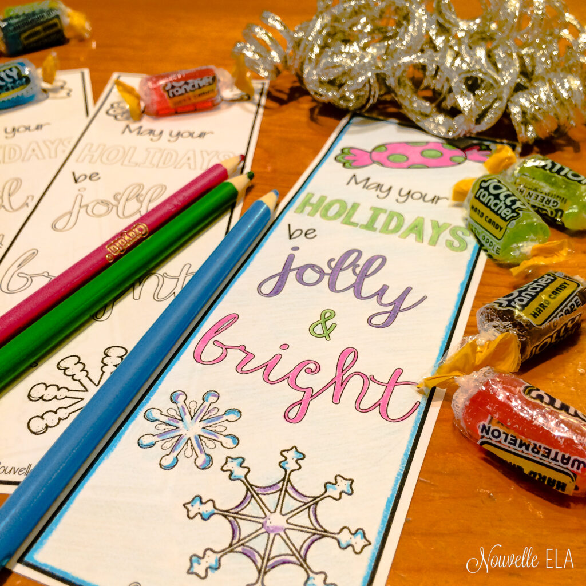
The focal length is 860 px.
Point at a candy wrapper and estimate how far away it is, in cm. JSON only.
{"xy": [186, 91], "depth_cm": 32.6}
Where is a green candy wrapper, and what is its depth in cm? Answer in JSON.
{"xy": [503, 220], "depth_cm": 25.9}
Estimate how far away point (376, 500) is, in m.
0.21
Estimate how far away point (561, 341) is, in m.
0.24
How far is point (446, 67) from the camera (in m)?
0.30
